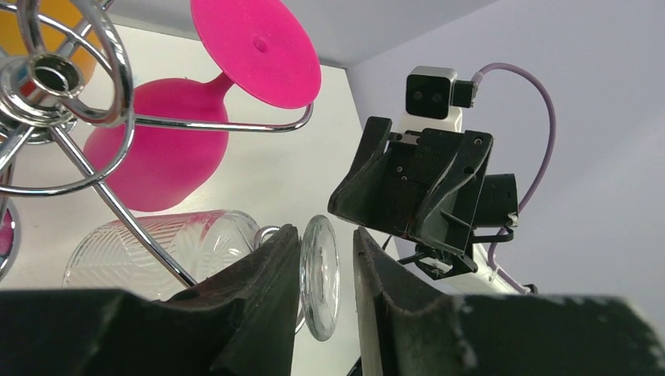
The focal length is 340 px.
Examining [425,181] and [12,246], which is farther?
[12,246]

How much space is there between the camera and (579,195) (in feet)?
2.719

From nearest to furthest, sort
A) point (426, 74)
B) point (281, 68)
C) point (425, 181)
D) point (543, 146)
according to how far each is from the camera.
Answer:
1. point (281, 68)
2. point (425, 181)
3. point (426, 74)
4. point (543, 146)

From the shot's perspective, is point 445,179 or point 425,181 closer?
point 445,179

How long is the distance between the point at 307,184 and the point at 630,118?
29.24 inches

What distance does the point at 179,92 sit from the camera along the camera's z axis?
0.682 feet

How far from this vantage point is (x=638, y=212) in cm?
78.2

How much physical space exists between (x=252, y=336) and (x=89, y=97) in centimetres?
47.5

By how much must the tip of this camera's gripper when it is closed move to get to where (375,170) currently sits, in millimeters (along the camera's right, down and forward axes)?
(38, -35, 147)

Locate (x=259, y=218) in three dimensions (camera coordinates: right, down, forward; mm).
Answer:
(-139, 47, 607)

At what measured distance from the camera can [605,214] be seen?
0.811 metres

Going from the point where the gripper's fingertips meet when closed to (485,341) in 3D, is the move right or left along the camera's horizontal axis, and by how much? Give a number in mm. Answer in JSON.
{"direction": "right", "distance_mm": 18}

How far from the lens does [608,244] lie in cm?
81.9

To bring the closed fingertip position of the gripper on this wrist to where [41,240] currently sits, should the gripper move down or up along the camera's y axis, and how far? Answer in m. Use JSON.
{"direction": "down", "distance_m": 0.034}

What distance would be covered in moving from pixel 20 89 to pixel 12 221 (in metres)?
0.330

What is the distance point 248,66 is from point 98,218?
350 mm

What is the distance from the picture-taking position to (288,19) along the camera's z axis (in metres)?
0.196

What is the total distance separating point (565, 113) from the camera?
2.668ft

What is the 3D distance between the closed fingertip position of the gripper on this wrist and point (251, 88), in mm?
72

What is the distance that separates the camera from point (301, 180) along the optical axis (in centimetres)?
73.3

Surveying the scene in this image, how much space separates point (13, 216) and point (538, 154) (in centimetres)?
98.7

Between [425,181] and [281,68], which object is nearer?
[281,68]

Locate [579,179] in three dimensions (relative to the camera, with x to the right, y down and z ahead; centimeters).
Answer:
(59.1, -3.0, 82.3)

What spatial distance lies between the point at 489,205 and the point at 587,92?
669 mm

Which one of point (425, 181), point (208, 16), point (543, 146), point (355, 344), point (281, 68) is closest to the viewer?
point (208, 16)

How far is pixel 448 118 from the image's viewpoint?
0.317m

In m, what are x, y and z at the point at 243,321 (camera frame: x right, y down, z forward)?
(-0.018, 0.025, 0.065)
